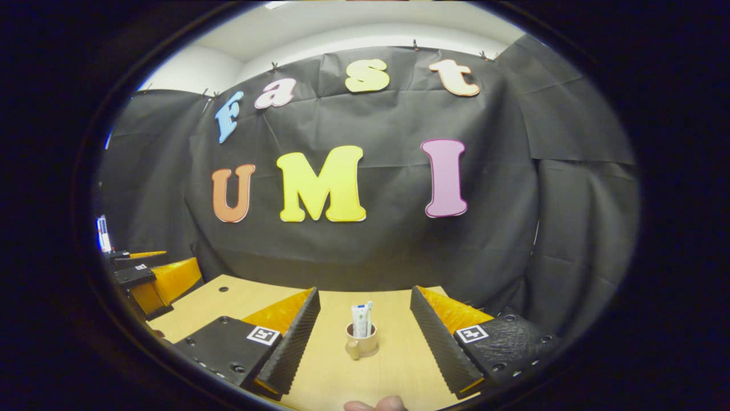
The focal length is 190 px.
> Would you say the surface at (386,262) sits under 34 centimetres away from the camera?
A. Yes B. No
B. No
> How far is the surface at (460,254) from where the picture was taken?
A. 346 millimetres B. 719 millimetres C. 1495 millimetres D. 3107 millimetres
B. 719 millimetres
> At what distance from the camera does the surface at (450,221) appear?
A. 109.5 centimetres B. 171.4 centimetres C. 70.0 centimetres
C. 70.0 centimetres
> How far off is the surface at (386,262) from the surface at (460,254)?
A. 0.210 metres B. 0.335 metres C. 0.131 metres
B. 0.335 metres
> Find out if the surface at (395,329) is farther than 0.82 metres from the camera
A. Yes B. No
B. No
